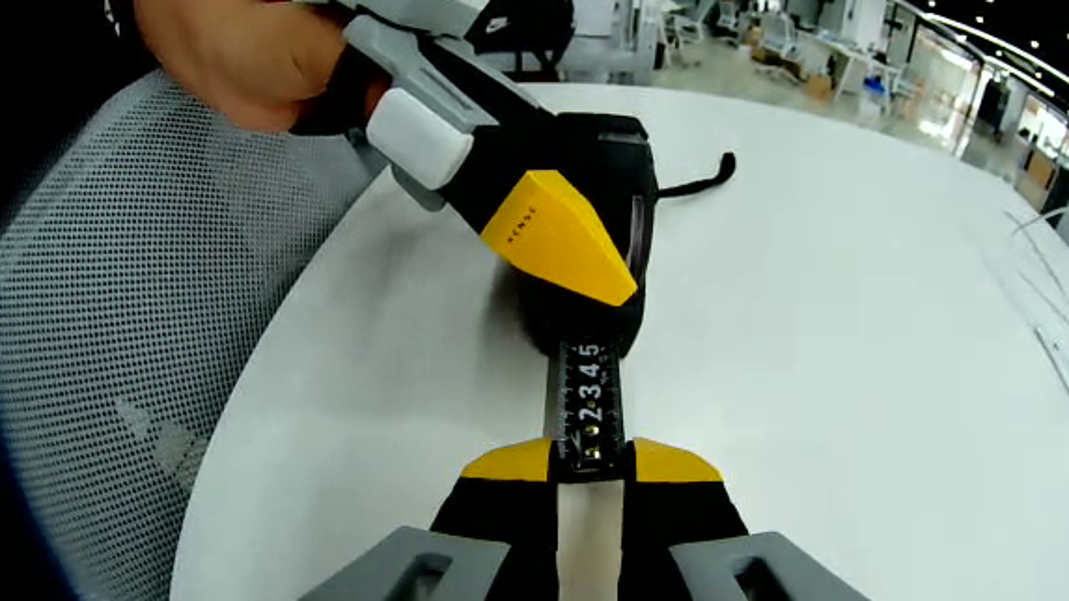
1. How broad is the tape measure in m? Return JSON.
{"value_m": 0.021}
